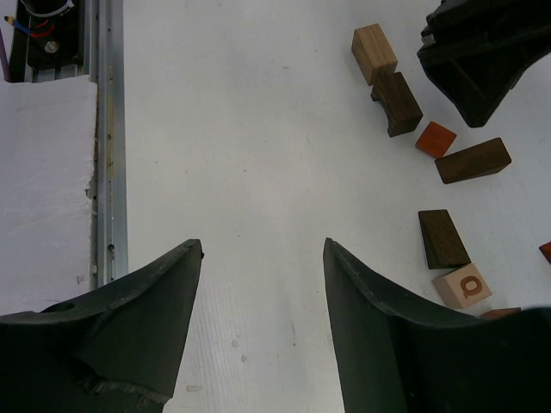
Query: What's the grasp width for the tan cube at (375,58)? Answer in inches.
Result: 1.6
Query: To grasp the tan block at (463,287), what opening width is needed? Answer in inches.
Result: 1.5
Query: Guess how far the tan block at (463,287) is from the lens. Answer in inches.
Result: 11.4
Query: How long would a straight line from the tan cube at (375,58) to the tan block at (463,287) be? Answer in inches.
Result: 10.1
